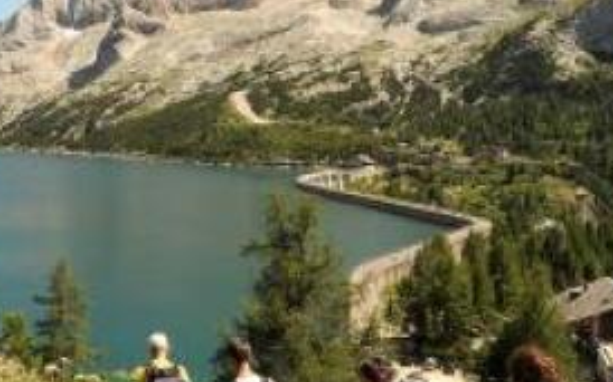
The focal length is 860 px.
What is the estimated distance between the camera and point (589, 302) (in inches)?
2978

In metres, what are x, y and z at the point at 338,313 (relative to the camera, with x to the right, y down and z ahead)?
(1.63, 6.24, 44.15)

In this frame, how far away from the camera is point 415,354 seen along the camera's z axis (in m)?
69.2

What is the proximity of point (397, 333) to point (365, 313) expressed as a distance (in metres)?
3.82

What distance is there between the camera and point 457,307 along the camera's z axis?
68214 millimetres

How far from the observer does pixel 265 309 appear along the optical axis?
140ft

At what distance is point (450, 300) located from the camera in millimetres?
68499

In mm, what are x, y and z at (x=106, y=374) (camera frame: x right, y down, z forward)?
(-3123, 2856, 13507)

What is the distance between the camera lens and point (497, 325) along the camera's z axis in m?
73.1

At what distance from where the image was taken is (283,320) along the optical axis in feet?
139

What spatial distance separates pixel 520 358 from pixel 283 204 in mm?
38490

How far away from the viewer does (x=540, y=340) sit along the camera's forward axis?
46477 mm

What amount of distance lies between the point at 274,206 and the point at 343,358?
8319mm

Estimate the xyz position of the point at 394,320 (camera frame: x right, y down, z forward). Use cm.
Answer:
(801, 1181, 7937)

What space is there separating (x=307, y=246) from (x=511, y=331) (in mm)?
12087

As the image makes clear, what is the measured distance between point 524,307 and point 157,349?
39026mm

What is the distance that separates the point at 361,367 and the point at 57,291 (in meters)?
53.7

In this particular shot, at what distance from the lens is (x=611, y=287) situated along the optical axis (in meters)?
76.4
